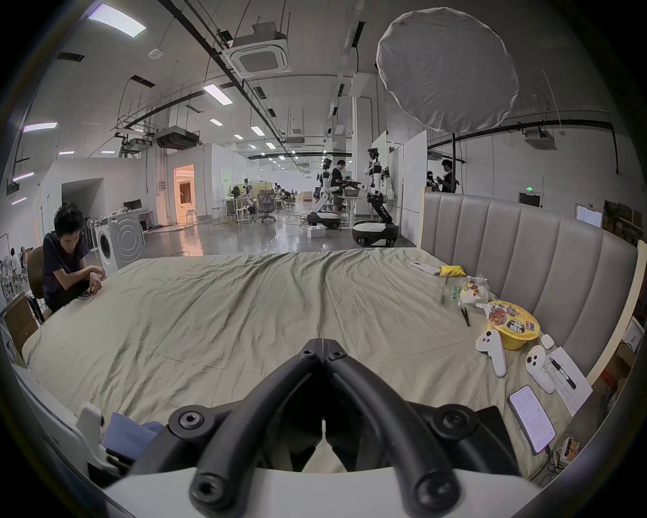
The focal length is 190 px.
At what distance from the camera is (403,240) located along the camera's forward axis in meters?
3.12

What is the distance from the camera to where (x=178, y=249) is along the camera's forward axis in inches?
122.72

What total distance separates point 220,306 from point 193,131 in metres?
7.98

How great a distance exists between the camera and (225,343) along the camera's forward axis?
1.261 feet

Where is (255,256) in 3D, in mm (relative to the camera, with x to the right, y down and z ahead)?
(-364, -16, 983)

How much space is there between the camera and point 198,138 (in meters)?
5.28

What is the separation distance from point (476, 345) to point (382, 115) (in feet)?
22.09

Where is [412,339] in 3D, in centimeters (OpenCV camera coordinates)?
(21.5, 19.3, 40.7)

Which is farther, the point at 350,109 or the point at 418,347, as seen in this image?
the point at 350,109

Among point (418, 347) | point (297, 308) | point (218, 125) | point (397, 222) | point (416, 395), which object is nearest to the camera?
point (416, 395)

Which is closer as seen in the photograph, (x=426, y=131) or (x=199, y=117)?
(x=426, y=131)

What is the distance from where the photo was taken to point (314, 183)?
6510mm

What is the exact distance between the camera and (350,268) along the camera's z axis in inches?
32.38

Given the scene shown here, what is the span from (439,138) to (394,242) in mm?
7587

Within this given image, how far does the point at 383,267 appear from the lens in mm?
831

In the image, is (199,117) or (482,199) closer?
(482,199)

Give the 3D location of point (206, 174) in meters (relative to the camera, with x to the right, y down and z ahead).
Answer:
(-4.251, -3.095, 5.678)

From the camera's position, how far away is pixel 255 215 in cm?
594.7

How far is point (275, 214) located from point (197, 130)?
4.70m

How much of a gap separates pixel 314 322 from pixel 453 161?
4.907 feet

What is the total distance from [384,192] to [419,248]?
2077 mm

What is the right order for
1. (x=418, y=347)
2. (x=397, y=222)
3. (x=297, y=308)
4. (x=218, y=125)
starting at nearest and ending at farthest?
(x=418, y=347) < (x=297, y=308) < (x=397, y=222) < (x=218, y=125)

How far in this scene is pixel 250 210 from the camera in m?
5.82
